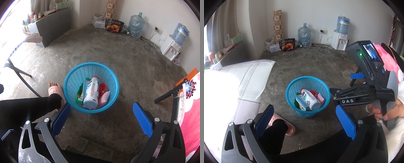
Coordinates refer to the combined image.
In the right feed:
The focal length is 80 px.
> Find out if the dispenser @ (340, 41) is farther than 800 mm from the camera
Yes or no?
Yes
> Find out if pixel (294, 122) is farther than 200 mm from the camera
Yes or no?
Yes
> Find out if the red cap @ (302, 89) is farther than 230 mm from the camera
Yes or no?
Yes
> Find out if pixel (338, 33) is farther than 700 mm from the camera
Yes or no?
Yes
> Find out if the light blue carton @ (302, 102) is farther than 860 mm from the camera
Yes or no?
No
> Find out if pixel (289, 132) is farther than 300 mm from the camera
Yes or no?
Yes
